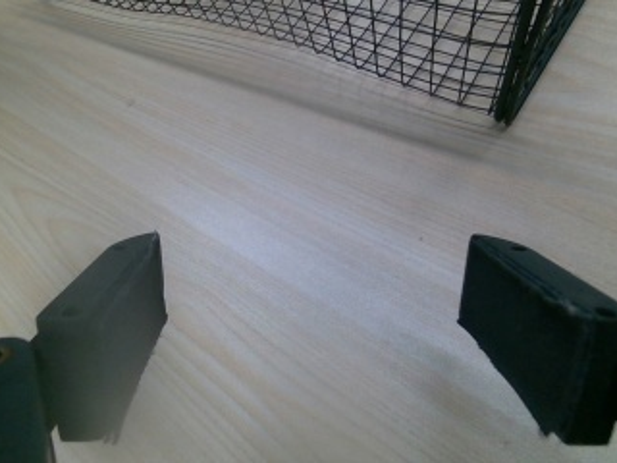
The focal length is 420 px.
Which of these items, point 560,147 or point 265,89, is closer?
point 560,147

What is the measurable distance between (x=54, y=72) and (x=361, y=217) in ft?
0.794

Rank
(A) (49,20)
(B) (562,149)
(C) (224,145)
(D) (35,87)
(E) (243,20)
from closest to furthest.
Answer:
(B) (562,149) < (C) (224,145) < (E) (243,20) < (D) (35,87) < (A) (49,20)

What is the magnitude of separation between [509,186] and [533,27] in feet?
0.182

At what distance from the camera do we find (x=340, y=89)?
207 millimetres

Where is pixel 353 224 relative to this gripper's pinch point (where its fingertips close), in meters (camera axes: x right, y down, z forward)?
(0.018, -0.009, 0.060)

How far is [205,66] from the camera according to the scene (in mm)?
239

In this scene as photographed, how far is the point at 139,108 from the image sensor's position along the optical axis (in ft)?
0.772

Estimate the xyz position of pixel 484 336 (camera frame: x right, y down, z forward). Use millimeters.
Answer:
(39, 24, 97)

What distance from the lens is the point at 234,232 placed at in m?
0.183

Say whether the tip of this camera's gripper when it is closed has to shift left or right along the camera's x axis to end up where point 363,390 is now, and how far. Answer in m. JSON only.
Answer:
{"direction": "right", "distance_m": 0.019}

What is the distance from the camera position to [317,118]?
0.664ft

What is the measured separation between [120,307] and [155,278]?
0.064 ft

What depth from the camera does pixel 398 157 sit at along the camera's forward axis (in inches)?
7.20

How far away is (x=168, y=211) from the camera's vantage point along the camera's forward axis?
19.6cm

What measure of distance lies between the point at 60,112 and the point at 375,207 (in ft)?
0.683

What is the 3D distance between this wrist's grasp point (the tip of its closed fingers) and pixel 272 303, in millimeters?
58

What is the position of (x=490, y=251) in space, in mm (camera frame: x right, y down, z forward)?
(39, 4, 93)

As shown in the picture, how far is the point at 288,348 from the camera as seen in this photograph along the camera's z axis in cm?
15.5

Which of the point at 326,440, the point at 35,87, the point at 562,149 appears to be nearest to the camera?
the point at 326,440

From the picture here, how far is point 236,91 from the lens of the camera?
22.4 cm

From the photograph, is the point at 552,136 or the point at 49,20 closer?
the point at 552,136

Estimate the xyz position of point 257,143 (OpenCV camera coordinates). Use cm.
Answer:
(-2.5, -4.3, 20.3)

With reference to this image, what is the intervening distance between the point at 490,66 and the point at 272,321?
0.487 ft

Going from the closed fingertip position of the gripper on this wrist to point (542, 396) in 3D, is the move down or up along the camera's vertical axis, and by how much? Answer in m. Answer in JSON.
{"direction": "down", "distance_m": 0.024}

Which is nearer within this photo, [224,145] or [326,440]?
[326,440]
